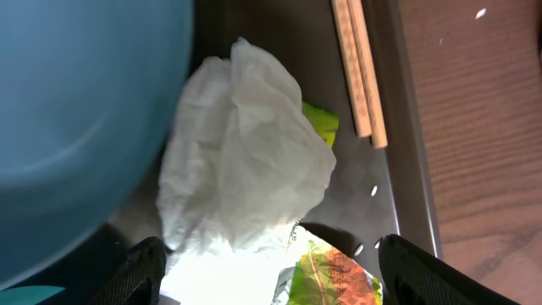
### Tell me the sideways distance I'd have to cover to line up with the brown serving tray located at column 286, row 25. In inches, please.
right 0.3 in

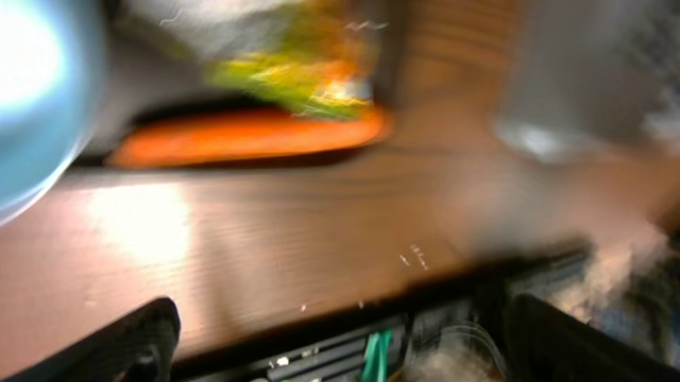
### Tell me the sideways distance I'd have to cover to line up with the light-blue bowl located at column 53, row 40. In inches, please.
left 4.6 in

